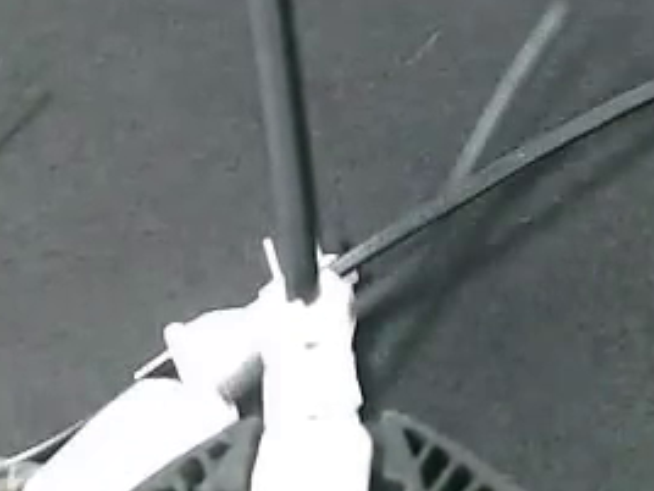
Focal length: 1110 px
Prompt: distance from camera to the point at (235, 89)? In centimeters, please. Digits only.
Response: 33.5

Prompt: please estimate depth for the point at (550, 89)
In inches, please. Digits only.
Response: 11.3

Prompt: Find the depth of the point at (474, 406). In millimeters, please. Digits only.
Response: 252

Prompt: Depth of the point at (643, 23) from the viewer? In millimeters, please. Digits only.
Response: 285

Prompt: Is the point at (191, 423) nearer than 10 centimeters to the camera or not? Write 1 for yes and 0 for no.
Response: 0

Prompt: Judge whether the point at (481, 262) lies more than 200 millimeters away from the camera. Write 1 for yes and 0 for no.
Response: 1

